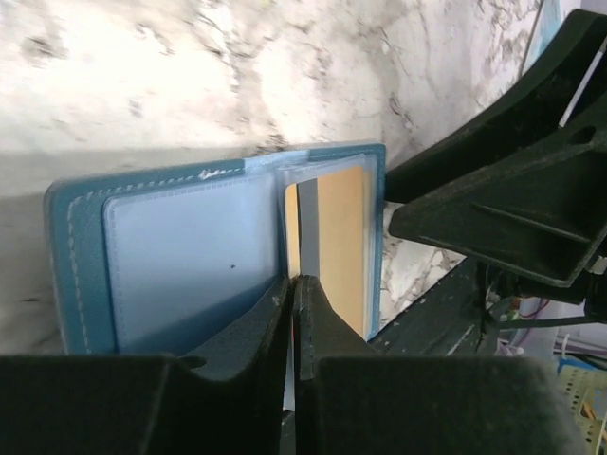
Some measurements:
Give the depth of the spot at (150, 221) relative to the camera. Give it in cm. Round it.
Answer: Roughly 10 cm.
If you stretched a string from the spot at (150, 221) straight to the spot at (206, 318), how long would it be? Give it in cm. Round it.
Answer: The distance is about 3 cm.
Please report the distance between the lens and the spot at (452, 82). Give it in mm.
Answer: 268 mm.
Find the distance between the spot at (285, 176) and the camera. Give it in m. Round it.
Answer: Approximately 0.14 m.
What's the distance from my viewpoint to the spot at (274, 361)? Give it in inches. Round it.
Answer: Estimated at 3 in.
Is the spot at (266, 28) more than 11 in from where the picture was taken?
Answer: no
